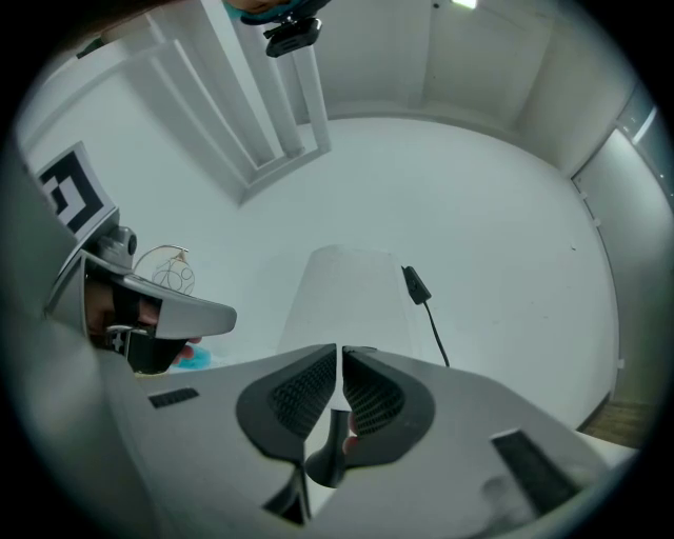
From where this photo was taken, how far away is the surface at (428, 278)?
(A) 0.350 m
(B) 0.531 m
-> B
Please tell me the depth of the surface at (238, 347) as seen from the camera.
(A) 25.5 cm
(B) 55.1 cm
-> B
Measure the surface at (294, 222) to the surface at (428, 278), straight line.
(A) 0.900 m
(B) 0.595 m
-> B
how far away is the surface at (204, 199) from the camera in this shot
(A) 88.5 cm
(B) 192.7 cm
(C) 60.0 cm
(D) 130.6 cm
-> C
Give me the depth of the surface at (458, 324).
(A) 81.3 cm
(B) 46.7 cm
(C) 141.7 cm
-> B
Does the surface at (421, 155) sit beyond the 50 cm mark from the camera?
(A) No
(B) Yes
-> B
